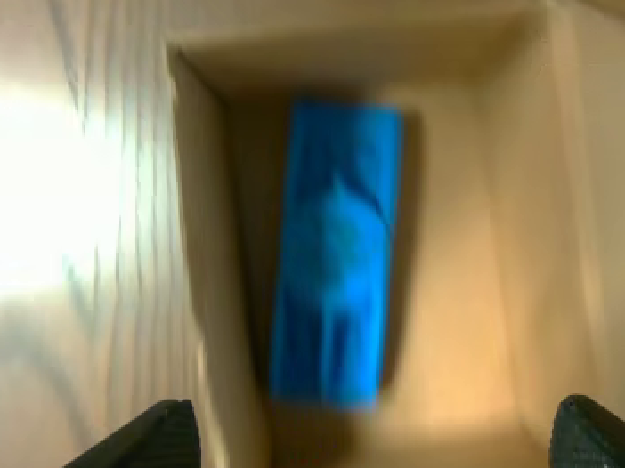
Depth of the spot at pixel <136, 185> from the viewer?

303 millimetres

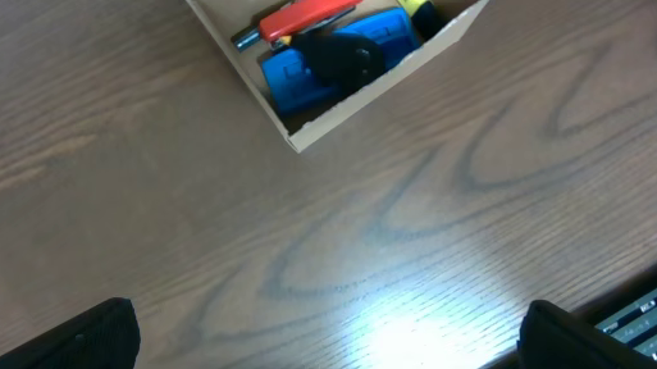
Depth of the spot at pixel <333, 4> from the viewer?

376 millimetres

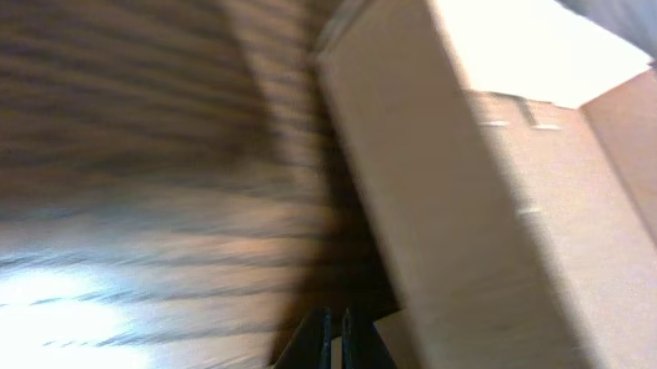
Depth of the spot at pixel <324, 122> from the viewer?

133 millimetres

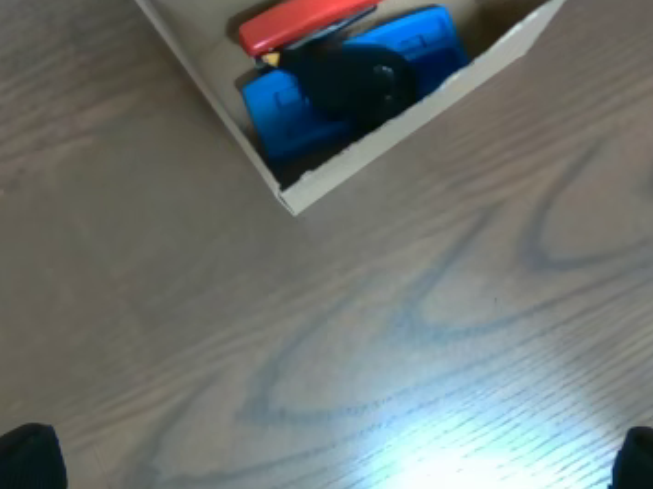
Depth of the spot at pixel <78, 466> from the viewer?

397 millimetres

